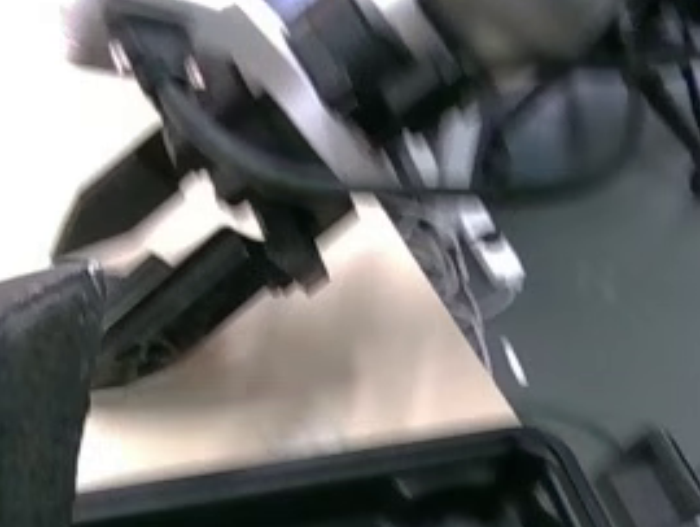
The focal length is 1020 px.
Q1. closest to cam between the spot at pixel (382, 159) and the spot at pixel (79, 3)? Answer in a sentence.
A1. The spot at pixel (382, 159) and the spot at pixel (79, 3) differ in depth, and the closer of them is the spot at pixel (79, 3).

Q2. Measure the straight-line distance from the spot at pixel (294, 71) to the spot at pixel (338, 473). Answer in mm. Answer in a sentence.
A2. As the crow flies, the spot at pixel (294, 71) to the spot at pixel (338, 473) is 108 millimetres.

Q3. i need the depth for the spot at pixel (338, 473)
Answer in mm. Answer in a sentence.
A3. Judging by eye, the spot at pixel (338, 473) is 266 millimetres from the camera.

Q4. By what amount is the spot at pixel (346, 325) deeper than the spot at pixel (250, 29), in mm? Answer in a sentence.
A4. The spot at pixel (346, 325) is more remote from the camera than the spot at pixel (250, 29) by 97 millimetres.

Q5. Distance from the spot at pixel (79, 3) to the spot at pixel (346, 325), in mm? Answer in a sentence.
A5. The spot at pixel (346, 325) and the spot at pixel (79, 3) sit about 154 millimetres from each other.

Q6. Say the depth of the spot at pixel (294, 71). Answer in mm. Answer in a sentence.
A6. The spot at pixel (294, 71) appears at a camera distance of 282 millimetres.

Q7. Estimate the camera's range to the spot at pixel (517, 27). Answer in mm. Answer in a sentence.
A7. Along the camera's viewing axis, the spot at pixel (517, 27) is 289 millimetres out.

